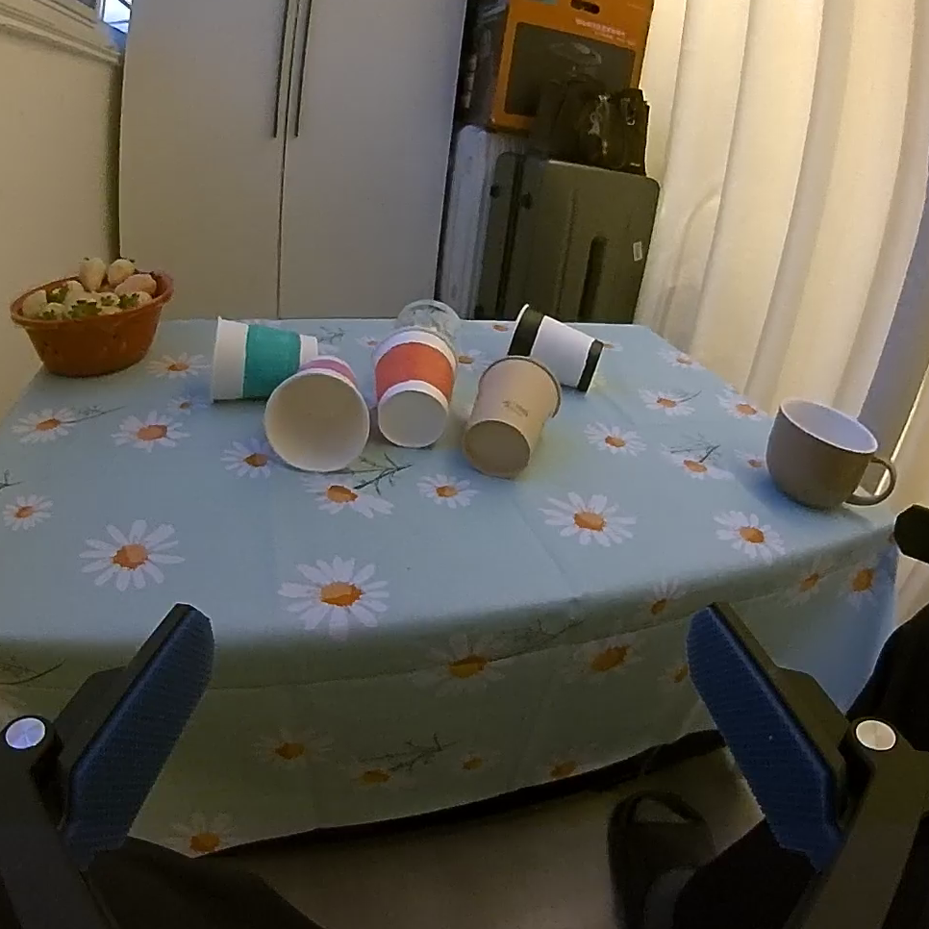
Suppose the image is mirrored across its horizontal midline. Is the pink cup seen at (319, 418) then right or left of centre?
left
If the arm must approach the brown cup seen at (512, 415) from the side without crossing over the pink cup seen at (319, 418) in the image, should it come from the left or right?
right
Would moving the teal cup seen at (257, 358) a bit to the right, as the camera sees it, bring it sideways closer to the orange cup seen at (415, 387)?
yes
